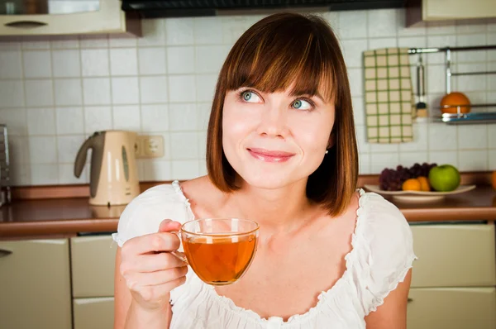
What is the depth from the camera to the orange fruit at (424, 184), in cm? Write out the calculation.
Edges: (421, 176), (426, 191)
Physical size parallel to the image plane ≈ 6.4 cm
Apparent size = sqrt((426 - 421)^2 + (191 - 176)^2) = 16 px
Focal length ≈ 550 px
Depth = focal length * physical size / apparent size = 550 * 6.4 / 16 = 220.0 cm
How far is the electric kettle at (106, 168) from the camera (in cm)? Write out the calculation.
Edges: (106, 130), (106, 205)
Physical size parallel to the image plane ≈ 30.9 cm
Apparent size = 205 - 130 = 75 px
Depth = focal length * physical size / apparent size = 550 * 30.9 / 75 = 226.6 cm
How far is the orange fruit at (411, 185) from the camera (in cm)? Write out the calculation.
Edges: (401, 185), (420, 185)
Physical size parallel to the image plane ≈ 7.4 cm
Apparent size = 420 - 401 = 19 px
Depth = focal length * physical size / apparent size = 550 * 7.4 / 19 = 214.2 cm
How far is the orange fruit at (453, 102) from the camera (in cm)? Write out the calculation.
Edges: (440, 103), (470, 103)
Physical size parallel to the image plane ≈ 13.5 cm
Apparent size = 470 - 440 = 30 px
Depth = focal length * physical size / apparent size = 550 * 13.5 / 30 = 247.5 cm
